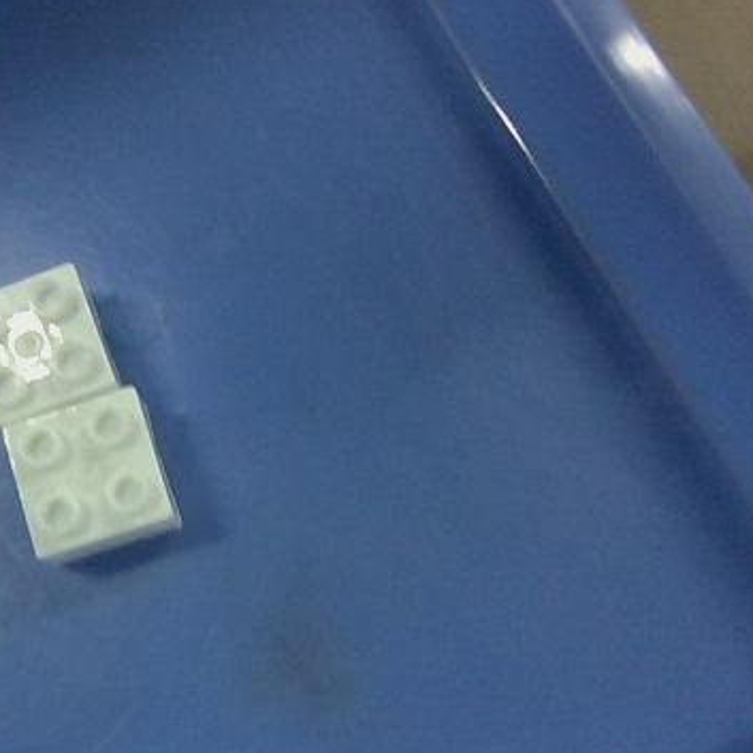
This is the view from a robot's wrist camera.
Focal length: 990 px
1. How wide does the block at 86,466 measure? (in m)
0.032 metres
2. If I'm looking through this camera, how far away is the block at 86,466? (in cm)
22.4 centimetres
